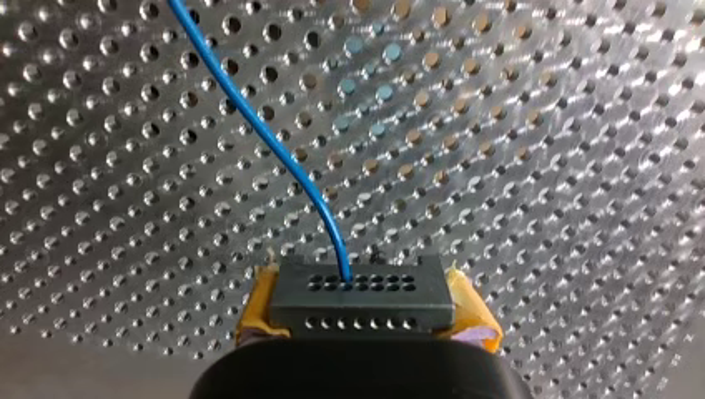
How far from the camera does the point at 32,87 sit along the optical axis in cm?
26.2

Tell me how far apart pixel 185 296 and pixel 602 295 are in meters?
0.26

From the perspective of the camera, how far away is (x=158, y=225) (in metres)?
0.30

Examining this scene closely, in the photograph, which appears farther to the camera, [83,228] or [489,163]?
[83,228]

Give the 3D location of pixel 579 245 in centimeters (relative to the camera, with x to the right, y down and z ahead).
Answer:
(13.3, 1.9, 29.8)

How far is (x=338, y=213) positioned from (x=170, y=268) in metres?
0.11

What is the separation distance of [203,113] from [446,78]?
12.9 cm

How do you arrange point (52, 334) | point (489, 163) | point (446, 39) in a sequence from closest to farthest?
1. point (446, 39)
2. point (489, 163)
3. point (52, 334)

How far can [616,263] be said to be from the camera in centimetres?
30.2

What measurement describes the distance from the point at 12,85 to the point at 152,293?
14.0cm

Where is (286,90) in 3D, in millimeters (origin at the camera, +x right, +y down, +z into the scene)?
(-35, -64, 261)

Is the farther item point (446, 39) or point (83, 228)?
point (83, 228)

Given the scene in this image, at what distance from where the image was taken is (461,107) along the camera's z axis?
26.4 centimetres

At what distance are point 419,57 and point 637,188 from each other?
14.5 centimetres

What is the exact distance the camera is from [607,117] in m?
0.26

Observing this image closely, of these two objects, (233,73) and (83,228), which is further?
(83,228)

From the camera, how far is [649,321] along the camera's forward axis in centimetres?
32.0

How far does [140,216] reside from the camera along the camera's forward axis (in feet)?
0.97

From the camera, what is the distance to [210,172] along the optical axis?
0.28m

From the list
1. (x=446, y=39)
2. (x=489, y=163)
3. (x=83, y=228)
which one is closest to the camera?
(x=446, y=39)

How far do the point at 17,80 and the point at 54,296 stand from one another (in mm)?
136

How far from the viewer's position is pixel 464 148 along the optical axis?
273 mm

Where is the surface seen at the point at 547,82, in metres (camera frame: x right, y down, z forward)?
(0.100, -0.068, 0.259)
